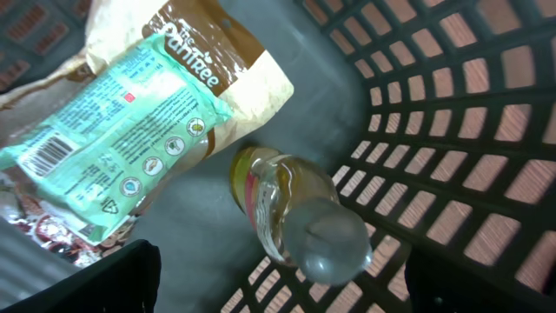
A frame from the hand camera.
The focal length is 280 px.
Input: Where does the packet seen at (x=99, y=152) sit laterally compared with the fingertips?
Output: Left: 4.4 inches
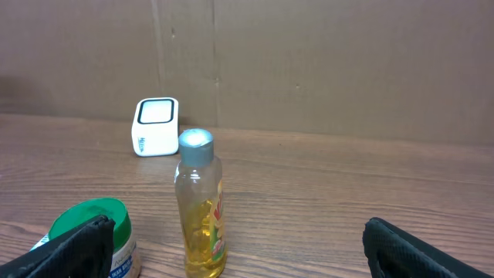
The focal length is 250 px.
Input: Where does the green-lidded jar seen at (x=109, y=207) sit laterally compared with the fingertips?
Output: Left: 5.5 inches
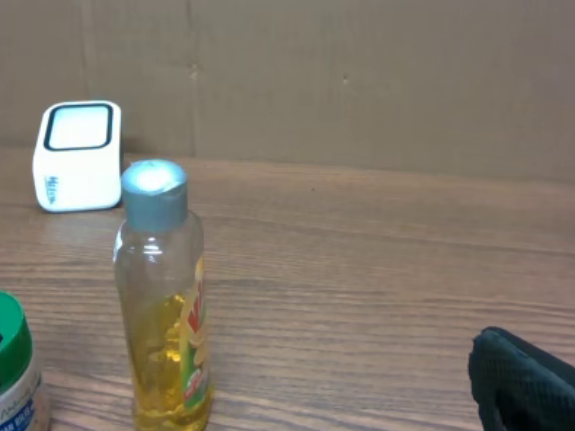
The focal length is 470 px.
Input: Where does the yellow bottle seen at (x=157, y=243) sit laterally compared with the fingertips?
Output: Left: 1.7 inches
